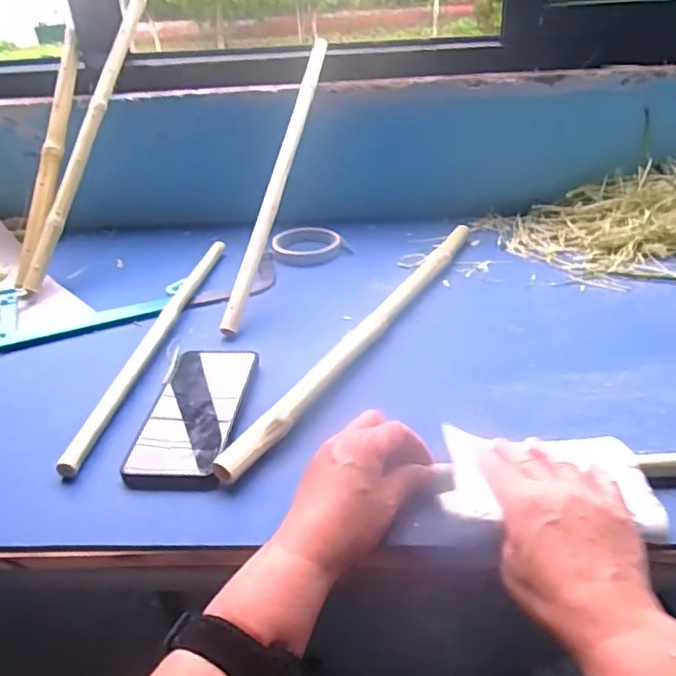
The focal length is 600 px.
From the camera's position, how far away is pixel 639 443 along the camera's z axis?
18.38 inches

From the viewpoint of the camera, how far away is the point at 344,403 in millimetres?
513

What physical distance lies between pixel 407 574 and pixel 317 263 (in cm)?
74.2

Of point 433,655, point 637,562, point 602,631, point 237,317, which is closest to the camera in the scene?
point 602,631

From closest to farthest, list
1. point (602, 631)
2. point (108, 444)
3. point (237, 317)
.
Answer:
point (602, 631)
point (108, 444)
point (237, 317)

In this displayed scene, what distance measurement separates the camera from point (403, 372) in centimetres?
55.1

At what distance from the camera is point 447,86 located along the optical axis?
0.806 m

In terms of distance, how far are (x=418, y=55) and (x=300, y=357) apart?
52.6 centimetres

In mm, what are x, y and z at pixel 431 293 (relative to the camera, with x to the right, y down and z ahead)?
(106, -51, 677)

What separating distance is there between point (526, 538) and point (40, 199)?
71.6cm

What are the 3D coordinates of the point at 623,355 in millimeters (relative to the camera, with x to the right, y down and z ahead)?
(277, 17, 577)

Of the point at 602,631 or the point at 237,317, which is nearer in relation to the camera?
the point at 602,631

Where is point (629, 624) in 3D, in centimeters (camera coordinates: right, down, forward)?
(14.9, 14.6, 30.6)

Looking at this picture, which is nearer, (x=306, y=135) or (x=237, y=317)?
(x=237, y=317)

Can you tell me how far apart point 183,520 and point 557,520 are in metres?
0.260

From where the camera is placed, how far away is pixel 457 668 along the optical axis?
3.667 ft

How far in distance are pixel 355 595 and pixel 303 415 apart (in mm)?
862

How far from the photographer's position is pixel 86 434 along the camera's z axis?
1.659ft

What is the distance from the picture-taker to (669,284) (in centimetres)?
67.4

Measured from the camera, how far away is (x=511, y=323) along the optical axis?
2.061ft

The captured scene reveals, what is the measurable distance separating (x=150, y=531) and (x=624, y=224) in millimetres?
676

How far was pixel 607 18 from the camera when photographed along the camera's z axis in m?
0.816

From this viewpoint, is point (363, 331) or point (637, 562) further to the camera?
point (363, 331)
